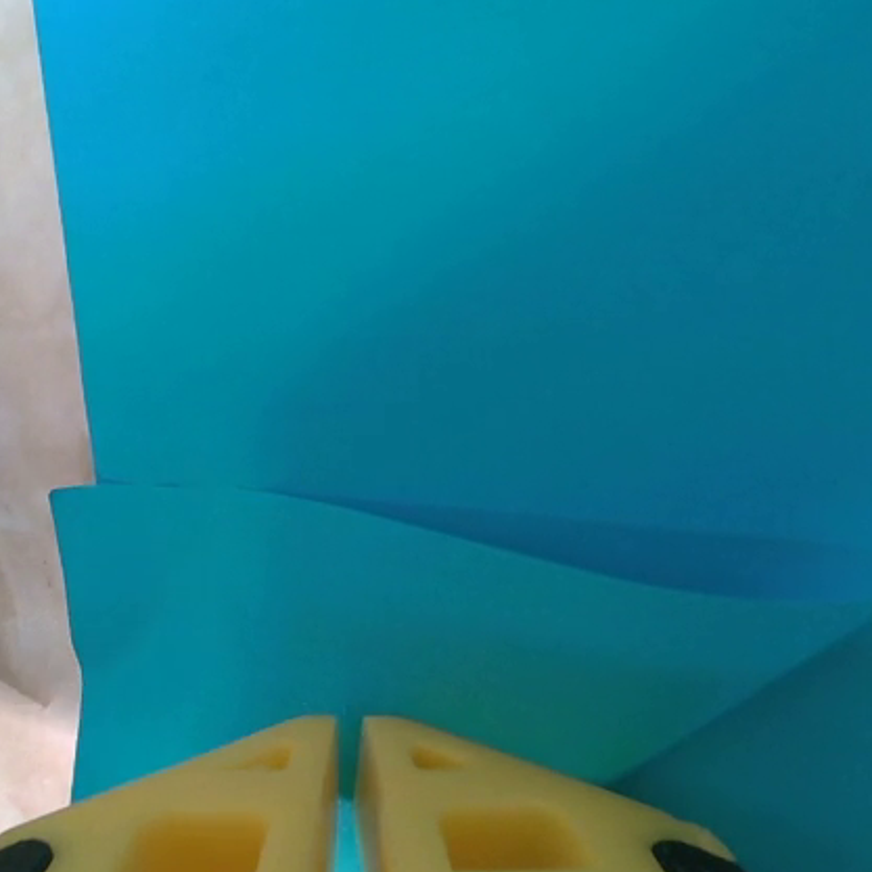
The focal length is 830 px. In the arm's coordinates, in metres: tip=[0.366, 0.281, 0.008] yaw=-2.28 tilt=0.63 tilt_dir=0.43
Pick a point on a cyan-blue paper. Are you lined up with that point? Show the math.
Cyan-blue paper: at (548, 289)
Where the gripper would land if lowered vertically: (357, 754)
Error right in the picture ≈ 0.020 m
Error up in the picture ≈ 0.052 m
Picture right, in the arm's axes = (cos(yaw), sin(yaw)) = (cos(-2.28), sin(-2.28)) = (-0.651, -0.759)
Picture up, in the arm's axes = (-sin(yaw), cos(yaw)) = (0.759, -0.651)
Move = error right × picture right + error up × picture up = 0.020 × (-0.651, -0.759) + 0.052 × (0.759, -0.651) = (0.026, -0.049) m
Goal = tip + move = (0.366, 0.281) + (0.026, -0.049) = (0.392, 0.232) m
Length of the move = √(0.026² + (-0.049)²) = 0.055 m
Lined up (within 0.02 m)? 0.055 ≥ 0.02, so no
